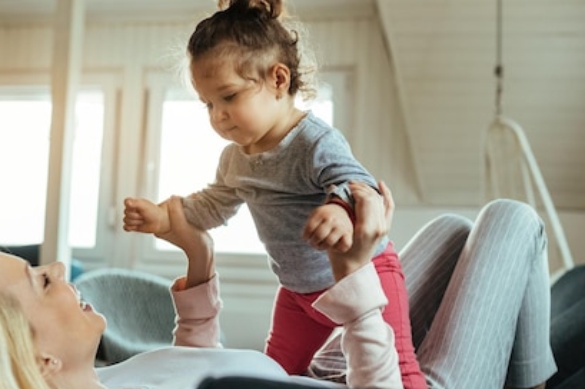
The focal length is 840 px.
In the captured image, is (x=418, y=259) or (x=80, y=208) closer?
(x=418, y=259)

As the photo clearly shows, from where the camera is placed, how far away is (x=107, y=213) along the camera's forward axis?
5283mm

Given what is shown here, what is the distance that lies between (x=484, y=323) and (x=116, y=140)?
4.17m

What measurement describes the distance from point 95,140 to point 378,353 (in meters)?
4.51

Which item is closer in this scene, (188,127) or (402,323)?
(402,323)

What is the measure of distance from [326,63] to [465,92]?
0.84 metres

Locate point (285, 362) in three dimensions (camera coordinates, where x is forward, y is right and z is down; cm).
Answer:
(163, -1, 33)

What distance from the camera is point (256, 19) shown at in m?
1.55

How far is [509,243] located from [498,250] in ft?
0.08

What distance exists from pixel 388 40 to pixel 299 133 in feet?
10.7

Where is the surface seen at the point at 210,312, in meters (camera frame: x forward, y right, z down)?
(1.62, -0.16, 0.23)

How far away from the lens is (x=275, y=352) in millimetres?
1647

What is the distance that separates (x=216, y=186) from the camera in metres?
1.66

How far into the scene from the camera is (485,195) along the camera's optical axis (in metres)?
4.09

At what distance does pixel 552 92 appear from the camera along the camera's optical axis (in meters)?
4.61

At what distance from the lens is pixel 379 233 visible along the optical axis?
3.83 ft

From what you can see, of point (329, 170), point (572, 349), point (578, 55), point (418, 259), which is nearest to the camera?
point (329, 170)

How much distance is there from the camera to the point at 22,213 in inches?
219

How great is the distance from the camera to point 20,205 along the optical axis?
5.58 metres

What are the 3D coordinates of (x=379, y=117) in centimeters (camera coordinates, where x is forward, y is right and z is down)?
(498, 51, -45)

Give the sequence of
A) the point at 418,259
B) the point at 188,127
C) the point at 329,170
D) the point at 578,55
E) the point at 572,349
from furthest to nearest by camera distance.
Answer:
the point at 188,127 > the point at 578,55 > the point at 572,349 > the point at 418,259 > the point at 329,170

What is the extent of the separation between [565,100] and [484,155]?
0.61 meters

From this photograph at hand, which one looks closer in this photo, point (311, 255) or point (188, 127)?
point (311, 255)
